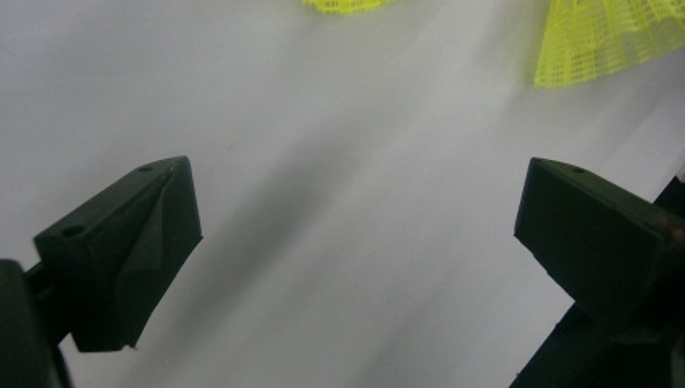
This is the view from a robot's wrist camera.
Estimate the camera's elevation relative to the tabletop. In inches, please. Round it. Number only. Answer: 6
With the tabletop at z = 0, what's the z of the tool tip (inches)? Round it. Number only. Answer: 2
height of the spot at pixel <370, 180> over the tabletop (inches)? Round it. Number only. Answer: 0
